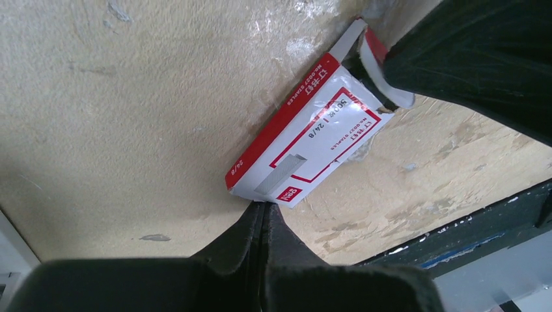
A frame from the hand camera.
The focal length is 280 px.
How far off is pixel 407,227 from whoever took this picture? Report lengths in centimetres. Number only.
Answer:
22.9
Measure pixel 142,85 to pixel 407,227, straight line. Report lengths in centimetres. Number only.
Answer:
21.8
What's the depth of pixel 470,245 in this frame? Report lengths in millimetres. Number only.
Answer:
286
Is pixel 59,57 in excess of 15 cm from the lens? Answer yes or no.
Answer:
no
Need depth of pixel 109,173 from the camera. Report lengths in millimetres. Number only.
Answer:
110
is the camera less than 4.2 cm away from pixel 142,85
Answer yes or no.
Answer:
no
